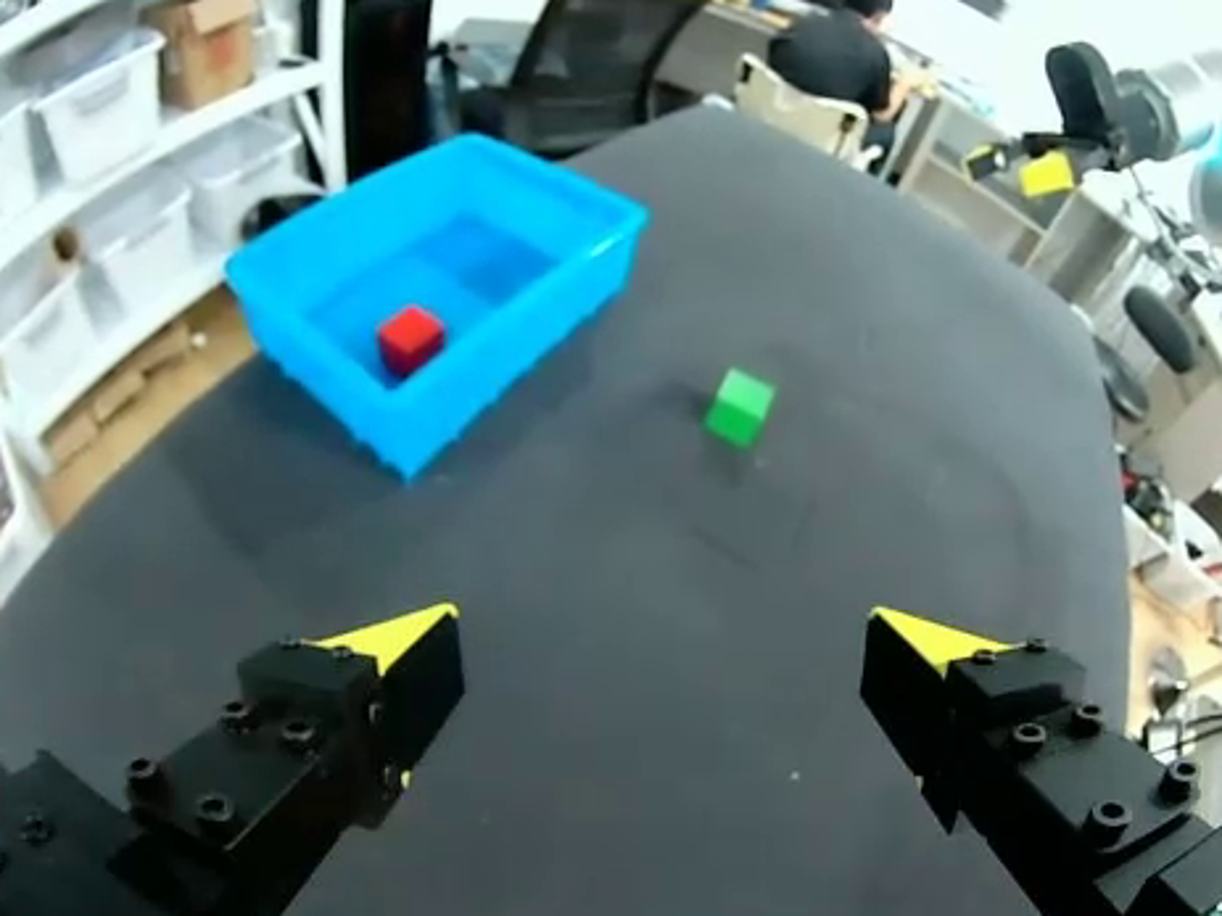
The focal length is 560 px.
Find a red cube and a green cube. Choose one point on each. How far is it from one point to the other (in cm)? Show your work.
Red cube: pixel (410, 333), depth ≈ 29.4 cm
Green cube: pixel (740, 402), depth ≈ 32.9 cm
Gap in the image plane ≈ 19.4 cm
Depth gap = 32.9 - 29.4 = 3.5 cm
Total distance = √(gap in the image plane² + depth gap²) = √(19.4² + 3.5²) = 19.7 cm
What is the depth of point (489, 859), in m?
0.165
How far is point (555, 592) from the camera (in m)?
0.255
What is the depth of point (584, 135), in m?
1.282
